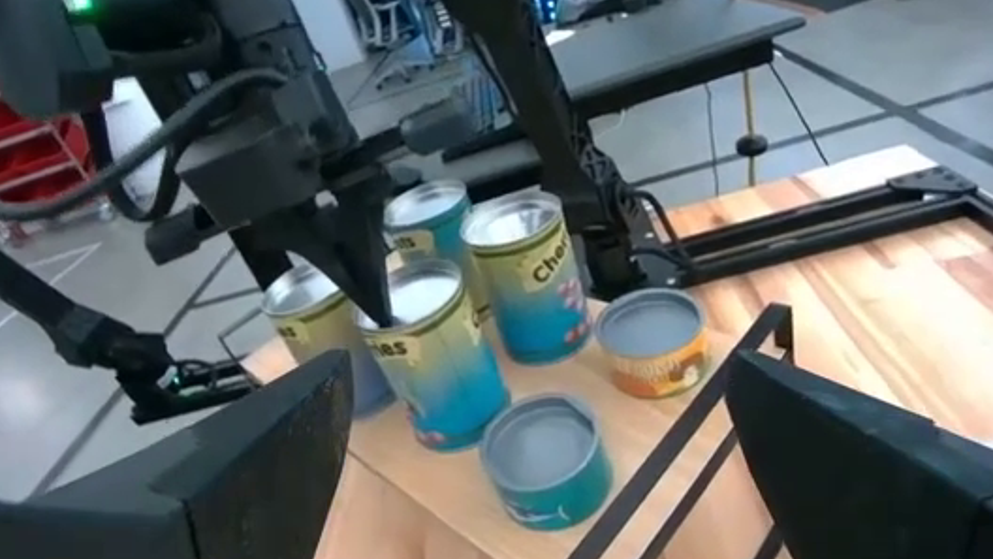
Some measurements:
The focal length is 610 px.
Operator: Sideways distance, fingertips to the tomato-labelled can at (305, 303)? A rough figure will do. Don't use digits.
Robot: Thirteen centimetres to the left.
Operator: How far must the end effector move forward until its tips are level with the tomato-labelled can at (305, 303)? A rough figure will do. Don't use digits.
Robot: Twenty-six centimetres.
